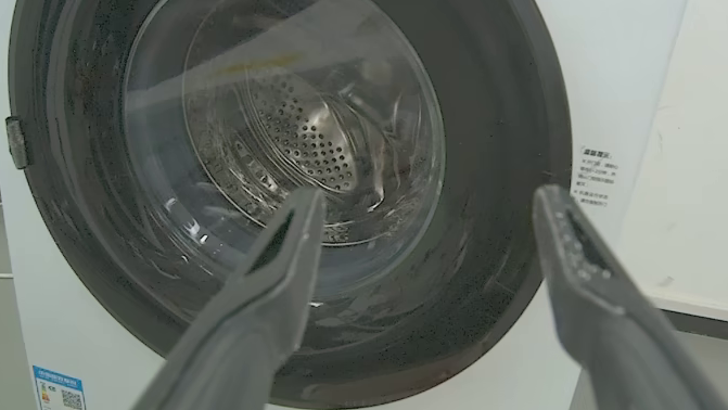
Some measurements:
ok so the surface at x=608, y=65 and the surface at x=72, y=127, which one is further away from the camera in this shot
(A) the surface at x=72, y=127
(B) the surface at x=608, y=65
A
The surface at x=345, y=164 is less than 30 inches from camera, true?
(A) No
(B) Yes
B
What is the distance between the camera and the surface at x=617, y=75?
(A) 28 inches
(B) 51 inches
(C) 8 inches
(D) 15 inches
D
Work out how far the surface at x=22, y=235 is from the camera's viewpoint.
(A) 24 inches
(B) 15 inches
A
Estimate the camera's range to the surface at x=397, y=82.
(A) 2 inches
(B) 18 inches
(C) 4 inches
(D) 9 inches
B
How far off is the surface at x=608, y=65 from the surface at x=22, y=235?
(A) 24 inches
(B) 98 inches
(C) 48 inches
A
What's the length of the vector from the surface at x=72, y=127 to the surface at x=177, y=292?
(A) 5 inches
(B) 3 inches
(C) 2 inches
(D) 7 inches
D
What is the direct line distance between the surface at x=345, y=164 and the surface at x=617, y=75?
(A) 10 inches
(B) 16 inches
A
